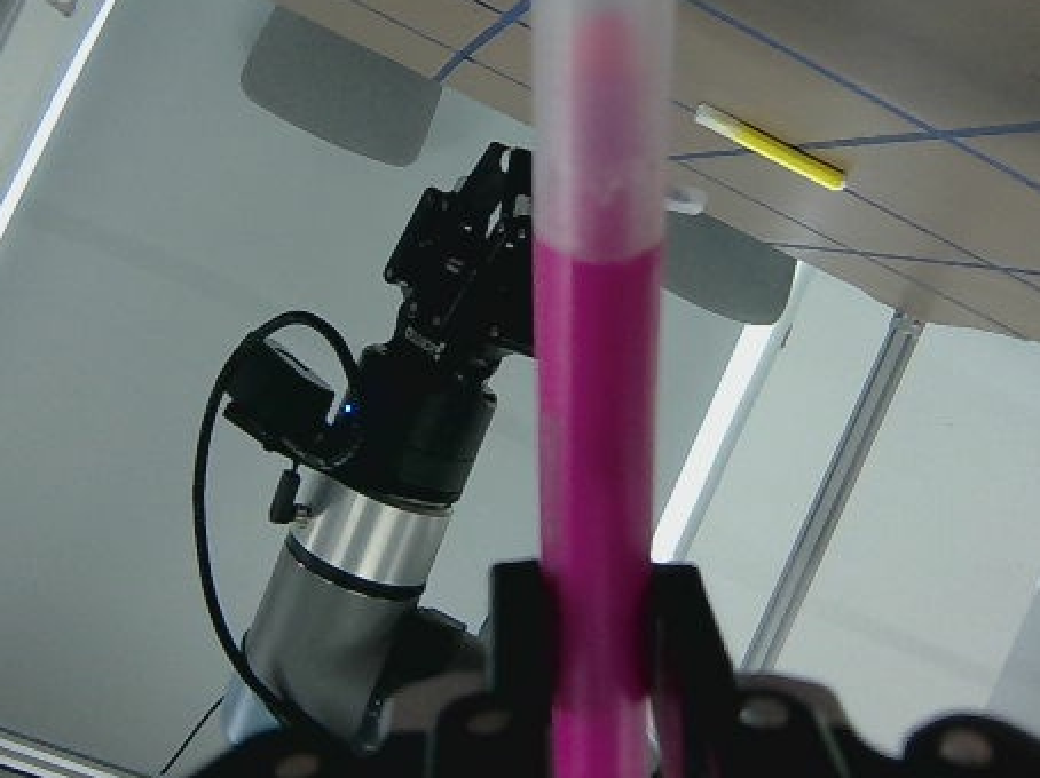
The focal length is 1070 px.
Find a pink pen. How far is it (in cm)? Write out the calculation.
Location: (596, 291)
Endpoints: (537, 356), (656, 356)
Apparent size = 656 - 537 = 119 px
True size ≈ 1.5 cm
Distance = focal length × true size / apparent size = 1070 × 1.5 / 119 = 13.5 cm
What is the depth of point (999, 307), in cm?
111.0
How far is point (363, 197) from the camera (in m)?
2.52
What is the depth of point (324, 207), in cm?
250.3
